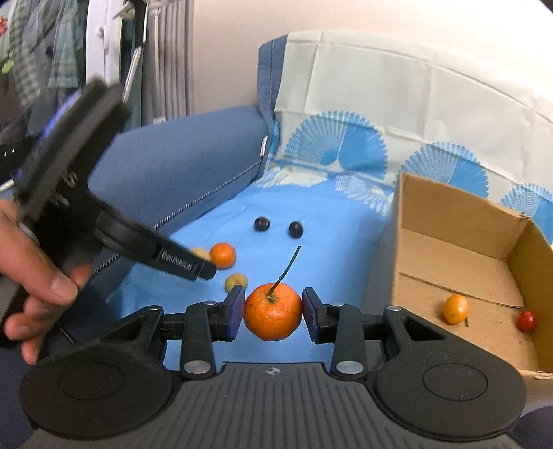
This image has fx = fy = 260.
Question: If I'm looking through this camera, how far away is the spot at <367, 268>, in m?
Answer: 0.385 m.

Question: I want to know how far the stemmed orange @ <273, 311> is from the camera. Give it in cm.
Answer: 12.9 cm.

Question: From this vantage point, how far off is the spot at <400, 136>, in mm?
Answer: 552 mm.

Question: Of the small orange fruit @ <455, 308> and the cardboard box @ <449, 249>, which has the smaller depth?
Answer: The small orange fruit.

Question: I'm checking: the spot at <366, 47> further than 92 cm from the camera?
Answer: No.

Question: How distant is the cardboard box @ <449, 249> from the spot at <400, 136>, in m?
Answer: 0.317 m.

